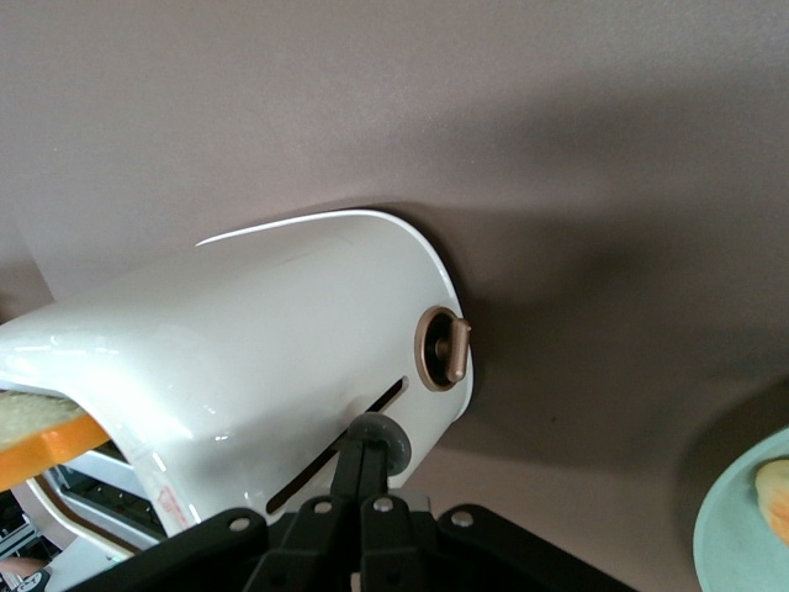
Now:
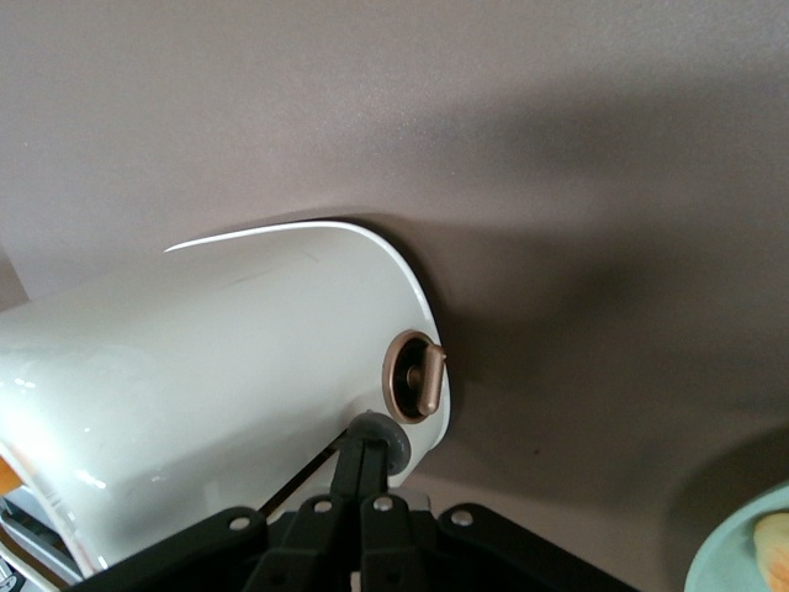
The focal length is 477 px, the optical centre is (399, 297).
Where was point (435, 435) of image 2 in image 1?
[459, 407]
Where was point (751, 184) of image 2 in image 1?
[745, 162]
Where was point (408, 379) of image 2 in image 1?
[437, 350]
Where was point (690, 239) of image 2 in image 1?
[692, 214]
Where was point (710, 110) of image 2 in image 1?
[707, 97]
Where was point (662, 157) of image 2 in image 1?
[664, 140]
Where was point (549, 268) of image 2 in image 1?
[563, 246]
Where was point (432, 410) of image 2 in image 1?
[459, 377]
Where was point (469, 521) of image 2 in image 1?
on the gripper
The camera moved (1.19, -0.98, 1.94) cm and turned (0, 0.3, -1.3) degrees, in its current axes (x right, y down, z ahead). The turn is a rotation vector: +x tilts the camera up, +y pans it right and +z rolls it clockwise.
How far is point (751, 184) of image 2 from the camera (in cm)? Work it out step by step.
Same point in image 1: (745, 162)
Lens distortion: small
With the camera's turn undone = (745, 162) rotated by (0, -0.3, 1.3) degrees = (744, 170)
Shift in y = 170 - 184 = -14 px
Pixels from centre = 170 - 297 = -127 px
Depth = (focal length * move down - pixels from centre * move ahead) / shift = (477 * (-0.98) - (-127) * 1.94) / (-14) = (-467.46 - (-246.38)) / (-14) = -221.08 / (-14) = 15.8 cm
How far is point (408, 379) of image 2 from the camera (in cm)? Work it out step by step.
Same point in image 1: (437, 350)
Lens distortion: small
With the camera's turn undone = (437, 350) rotated by (0, -0.3, 1.3) degrees = (433, 351)
Shift in y = 351 - 379 = -28 px
Pixels from centre = 351 - 297 = 54 px
Depth = (focal length * move down - pixels from centre * move ahead) / shift = (477 * (-0.98) - 54 * 1.94) / (-28) = (-467.46 - 104.76) / (-28) = -572.22 / (-28) = 20.4 cm
